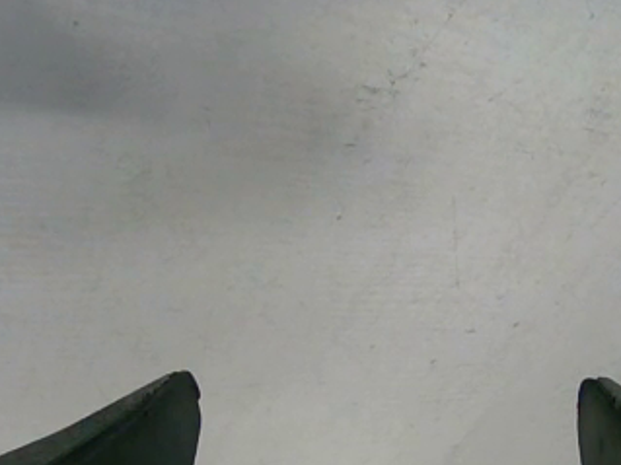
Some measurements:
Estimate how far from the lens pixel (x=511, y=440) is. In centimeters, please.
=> Looking through the camera, pixel (x=511, y=440) is about 38.8 cm away.
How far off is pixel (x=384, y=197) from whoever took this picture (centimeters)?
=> From where the picture was taken, pixel (x=384, y=197) is about 23.6 cm away.
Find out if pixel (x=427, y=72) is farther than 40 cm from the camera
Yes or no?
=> no
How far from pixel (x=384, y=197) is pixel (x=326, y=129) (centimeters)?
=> Pixel (x=326, y=129) and pixel (x=384, y=197) sit about 3.5 cm from each other.
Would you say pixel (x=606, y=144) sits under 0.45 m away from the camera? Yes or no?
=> yes
